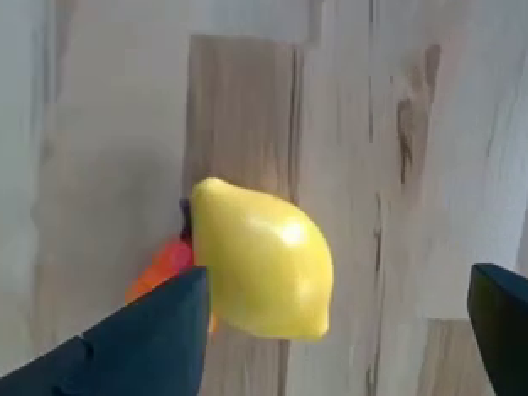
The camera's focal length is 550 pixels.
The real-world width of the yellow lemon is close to 4.3 centimetres.
